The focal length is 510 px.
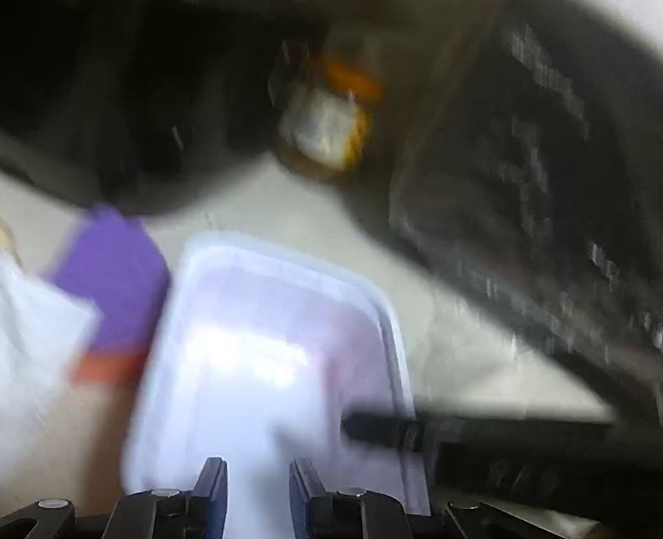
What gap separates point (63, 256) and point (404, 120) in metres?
0.37

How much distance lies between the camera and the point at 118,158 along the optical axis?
0.29 meters

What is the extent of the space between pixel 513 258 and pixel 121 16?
33.8cm

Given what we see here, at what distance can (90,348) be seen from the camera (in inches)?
8.37

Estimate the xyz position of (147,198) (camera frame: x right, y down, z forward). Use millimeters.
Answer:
(-123, -51, 329)

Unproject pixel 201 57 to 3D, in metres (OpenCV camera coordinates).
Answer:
(-0.072, -0.128, 0.279)

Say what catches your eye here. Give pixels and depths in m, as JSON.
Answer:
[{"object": "rectangular container", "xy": [267, 332], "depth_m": 0.287}]

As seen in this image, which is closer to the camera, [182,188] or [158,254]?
[158,254]

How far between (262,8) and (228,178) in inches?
5.66

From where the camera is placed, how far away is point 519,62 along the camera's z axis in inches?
13.64

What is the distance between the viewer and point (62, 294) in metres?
0.21

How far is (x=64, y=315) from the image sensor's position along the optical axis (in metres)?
0.21

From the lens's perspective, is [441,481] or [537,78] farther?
[537,78]

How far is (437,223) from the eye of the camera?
42.3 centimetres

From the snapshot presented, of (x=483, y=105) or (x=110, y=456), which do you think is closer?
(x=110, y=456)

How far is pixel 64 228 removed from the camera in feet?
1.02

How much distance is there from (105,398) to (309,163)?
13.12 inches

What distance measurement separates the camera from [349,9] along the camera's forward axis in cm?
52.8
